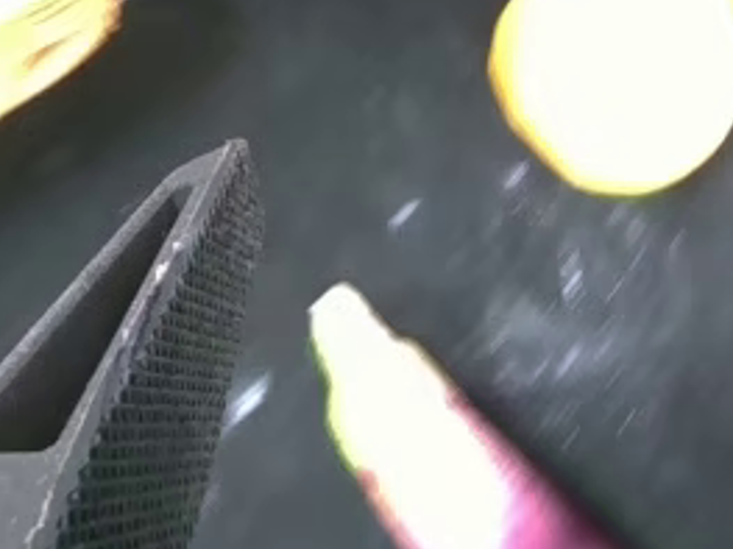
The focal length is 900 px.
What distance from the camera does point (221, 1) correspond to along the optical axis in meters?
0.259

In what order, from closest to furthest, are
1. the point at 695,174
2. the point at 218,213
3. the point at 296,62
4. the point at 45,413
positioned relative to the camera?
1. the point at 45,413
2. the point at 218,213
3. the point at 296,62
4. the point at 695,174

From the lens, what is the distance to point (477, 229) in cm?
26.9

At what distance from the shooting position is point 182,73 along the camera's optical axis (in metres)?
0.257

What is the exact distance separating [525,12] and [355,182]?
6.9 centimetres

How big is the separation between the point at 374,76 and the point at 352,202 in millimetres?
38

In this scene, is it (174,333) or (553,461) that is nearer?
(174,333)

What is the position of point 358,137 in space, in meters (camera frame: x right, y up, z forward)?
(-0.002, 0.040, 0.264)

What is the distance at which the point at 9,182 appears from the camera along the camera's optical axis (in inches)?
9.80

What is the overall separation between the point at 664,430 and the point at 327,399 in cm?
10.6

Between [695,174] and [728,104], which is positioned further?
[695,174]

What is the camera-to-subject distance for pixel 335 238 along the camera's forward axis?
262mm

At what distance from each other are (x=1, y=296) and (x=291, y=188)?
0.078 m

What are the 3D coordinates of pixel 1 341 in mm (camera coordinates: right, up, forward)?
(-91, -16, 249)

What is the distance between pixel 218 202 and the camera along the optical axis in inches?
4.35

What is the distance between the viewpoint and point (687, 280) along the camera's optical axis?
28.1cm

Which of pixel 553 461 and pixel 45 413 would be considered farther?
pixel 553 461

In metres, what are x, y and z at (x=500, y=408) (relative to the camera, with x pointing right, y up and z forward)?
(0.040, -0.039, 0.269)

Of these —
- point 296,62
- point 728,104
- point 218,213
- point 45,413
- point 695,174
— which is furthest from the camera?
point 695,174

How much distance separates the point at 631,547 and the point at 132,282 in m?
0.220

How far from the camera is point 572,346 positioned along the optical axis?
0.898 feet

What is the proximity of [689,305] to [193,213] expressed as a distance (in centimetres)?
21.5

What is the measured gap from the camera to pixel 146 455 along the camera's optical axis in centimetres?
9.3
